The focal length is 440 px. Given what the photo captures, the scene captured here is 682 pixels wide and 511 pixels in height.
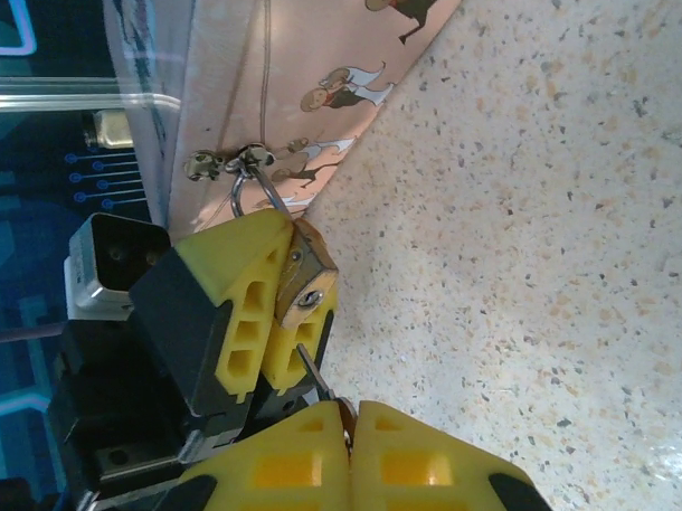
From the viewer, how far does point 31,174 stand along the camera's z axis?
0.737 m

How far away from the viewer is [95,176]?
78.0cm

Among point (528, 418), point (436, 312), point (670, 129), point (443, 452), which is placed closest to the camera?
point (443, 452)

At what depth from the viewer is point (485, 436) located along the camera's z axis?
6.93 inches

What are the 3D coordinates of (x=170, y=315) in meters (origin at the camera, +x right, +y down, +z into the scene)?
(-0.058, 0.021, 0.149)

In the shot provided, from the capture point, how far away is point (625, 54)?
0.107 meters

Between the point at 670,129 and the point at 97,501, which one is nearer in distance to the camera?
the point at 670,129

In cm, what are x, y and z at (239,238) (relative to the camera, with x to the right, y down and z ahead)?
(-3.5, -0.6, 15.0)

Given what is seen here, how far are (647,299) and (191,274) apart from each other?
0.134 metres

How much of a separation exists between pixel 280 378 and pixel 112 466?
6.0 cm

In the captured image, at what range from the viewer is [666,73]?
101 millimetres

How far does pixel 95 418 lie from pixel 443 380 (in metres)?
0.136

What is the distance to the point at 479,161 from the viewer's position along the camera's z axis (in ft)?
0.503

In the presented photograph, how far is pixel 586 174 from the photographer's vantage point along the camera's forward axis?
121 mm

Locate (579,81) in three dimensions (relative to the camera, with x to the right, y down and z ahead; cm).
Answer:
(6.5, -4.7, 11.8)

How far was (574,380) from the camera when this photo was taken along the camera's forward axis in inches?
5.35

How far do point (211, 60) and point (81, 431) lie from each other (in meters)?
0.123

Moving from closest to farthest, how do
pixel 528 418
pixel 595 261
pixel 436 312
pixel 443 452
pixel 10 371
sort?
1. pixel 443 452
2. pixel 595 261
3. pixel 528 418
4. pixel 436 312
5. pixel 10 371

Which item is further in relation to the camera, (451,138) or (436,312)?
(436,312)

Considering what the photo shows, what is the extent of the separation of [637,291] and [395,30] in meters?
0.110

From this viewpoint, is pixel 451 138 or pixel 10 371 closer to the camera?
pixel 451 138

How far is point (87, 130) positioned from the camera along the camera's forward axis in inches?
20.65

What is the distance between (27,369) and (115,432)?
65.7cm
